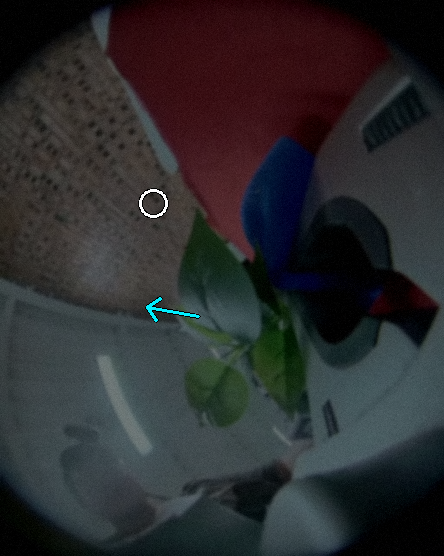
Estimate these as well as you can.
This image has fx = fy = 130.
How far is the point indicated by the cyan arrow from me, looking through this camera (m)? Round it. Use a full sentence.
The point indicated by the cyan arrow lies at roughly 2.1 m from the camera.
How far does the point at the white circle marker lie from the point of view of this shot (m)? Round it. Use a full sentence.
The point at the white circle marker has a depth from the camera of 1.1 m.
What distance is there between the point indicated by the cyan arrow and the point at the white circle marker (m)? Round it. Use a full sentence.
The point indicated by the cyan arrow and the point at the white circle marker sit about 1.7 m from each other.
